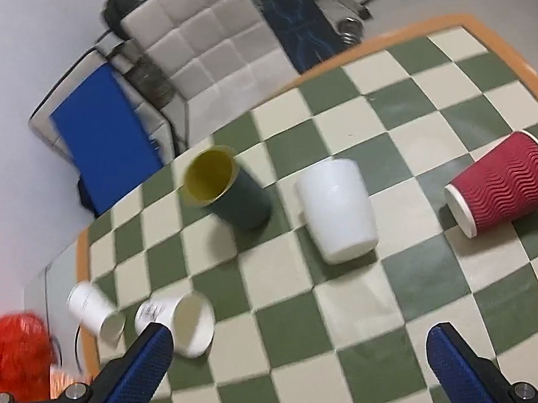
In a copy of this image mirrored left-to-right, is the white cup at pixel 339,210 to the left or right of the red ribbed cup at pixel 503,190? right
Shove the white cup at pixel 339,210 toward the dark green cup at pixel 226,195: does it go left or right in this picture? left
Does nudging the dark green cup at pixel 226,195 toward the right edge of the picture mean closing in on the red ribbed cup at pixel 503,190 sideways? yes
